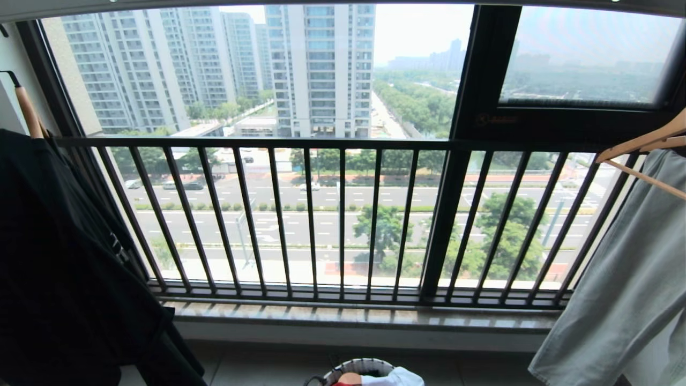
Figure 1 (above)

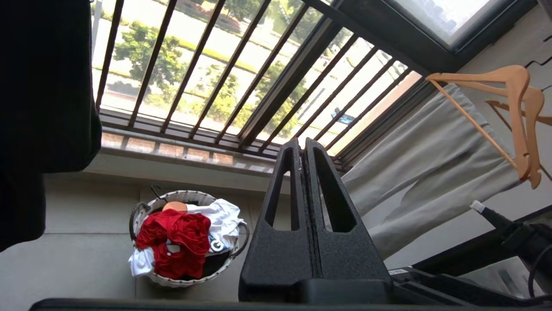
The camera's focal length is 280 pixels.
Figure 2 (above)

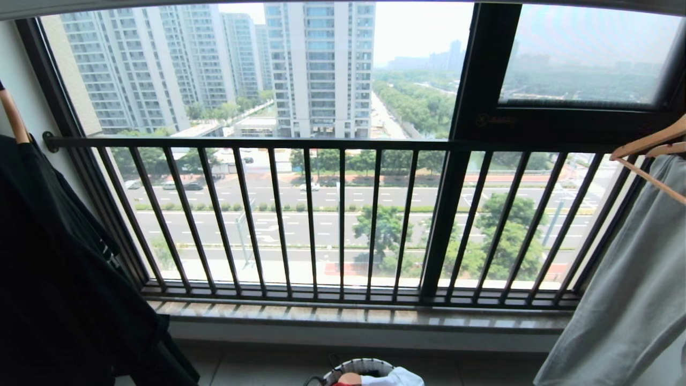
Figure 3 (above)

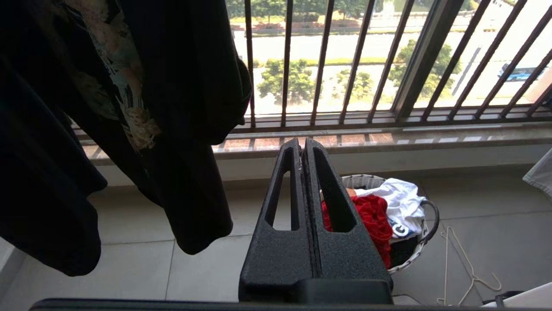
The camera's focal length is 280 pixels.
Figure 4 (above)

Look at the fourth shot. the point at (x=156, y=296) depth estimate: 107.8 cm.
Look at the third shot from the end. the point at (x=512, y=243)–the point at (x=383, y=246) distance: 57.2 cm.
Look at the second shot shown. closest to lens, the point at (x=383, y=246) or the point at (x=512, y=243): The point at (x=512, y=243).
